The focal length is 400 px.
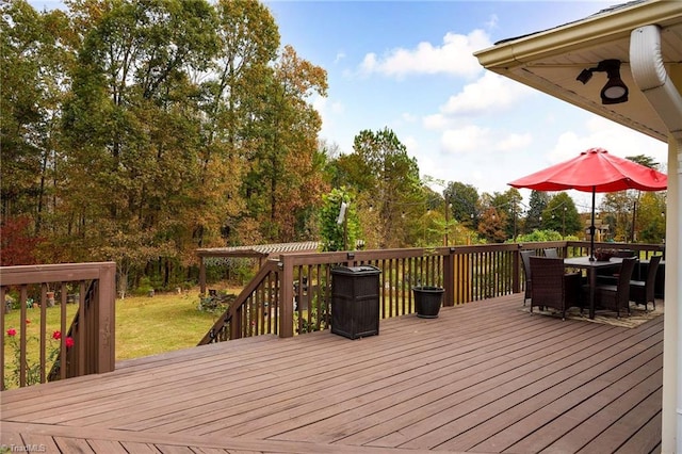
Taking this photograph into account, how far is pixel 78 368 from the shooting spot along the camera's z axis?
10.5 ft

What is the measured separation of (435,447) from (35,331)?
1245cm

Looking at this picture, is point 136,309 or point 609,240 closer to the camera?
point 609,240

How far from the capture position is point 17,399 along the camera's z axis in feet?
8.54

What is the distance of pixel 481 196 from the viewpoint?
24844mm

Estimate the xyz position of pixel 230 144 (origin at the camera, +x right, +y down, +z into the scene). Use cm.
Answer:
(-466, -349, 1683)

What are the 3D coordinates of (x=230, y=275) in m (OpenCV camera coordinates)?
(-5.11, 2.25, 18.44)

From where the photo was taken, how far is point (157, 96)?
587 inches

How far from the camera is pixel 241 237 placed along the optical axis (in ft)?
57.3

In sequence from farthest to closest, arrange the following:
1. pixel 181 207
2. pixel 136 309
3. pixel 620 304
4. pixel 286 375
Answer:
pixel 181 207, pixel 136 309, pixel 620 304, pixel 286 375

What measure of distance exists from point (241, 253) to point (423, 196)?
1029 centimetres

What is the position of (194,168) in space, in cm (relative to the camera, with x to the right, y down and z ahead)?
(-546, -217, 1484)

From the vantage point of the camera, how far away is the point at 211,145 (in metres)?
16.0

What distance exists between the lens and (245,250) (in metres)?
11.3

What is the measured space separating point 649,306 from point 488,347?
367 cm

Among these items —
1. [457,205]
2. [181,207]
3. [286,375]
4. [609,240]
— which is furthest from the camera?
[457,205]

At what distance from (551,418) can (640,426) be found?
0.49 metres

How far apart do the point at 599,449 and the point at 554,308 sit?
3.37 m

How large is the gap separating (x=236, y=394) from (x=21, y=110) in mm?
15438

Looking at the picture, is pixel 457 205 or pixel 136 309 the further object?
pixel 457 205

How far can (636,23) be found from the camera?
168 centimetres

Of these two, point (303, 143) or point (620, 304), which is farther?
point (303, 143)

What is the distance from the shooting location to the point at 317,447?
2107 mm
